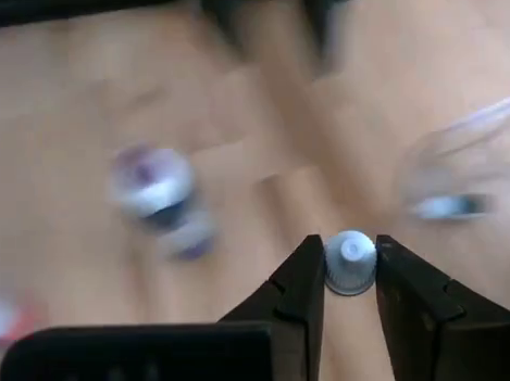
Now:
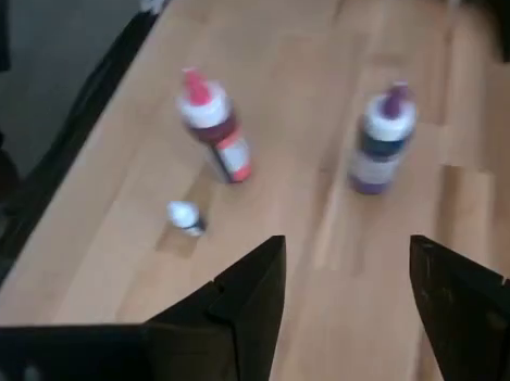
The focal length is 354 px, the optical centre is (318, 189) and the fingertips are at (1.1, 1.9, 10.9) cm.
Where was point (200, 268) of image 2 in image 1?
out of view
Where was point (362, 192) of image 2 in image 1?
[190, 258]
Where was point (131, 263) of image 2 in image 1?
out of view
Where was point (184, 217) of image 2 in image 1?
out of view
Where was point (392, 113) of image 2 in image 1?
[150, 177]
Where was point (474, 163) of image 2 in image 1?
[288, 164]
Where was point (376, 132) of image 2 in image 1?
[147, 207]
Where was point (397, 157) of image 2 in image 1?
[197, 211]
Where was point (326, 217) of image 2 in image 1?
[161, 304]
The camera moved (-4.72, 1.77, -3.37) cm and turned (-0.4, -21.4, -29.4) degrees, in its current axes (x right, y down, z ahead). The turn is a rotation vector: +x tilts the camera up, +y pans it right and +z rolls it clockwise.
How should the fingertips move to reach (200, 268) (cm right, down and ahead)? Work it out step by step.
Match in image 1: out of view, so can't triangulate
Depth by eye ≈ 27.3 cm
Right of the camera = (x − centre x) × depth ÷ focal length = (200 − 318) × 27.3 ÷ 354 = -9.1 cm
Down from the camera = (y − centre y) × depth ÷ focal length = (268 − 189) × 27.3 ÷ 354 = 6.1 cm
From the fingertips = (right, down, depth) − fingertips = (-9.1, 6.1, 27.3) − (1.1, 1.9, 10.9) = (-10.2, 4.2, 16.4) cm
Is that point where the fingertips would close? no
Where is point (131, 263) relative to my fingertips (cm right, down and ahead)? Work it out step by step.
Match in image 1: out of view, so can't triangulate
Depth by eye ≈ 27.4 cm
Right of the camera = (x − centre x) × depth ÷ focal length = (131 − 318) × 27.4 ÷ 354 = -14.5 cm
Down from the camera = (y − centre y) × depth ÷ focal length = (263 − 189) × 27.4 ÷ 354 = 5.7 cm
From the fingertips = (right, down, depth) − fingertips = (-14.5, 5.7, 27.4) − (1.1, 1.9, 10.9) = (-15.6, 3.8, 16.5) cm
Is that point where the fingertips would close? no
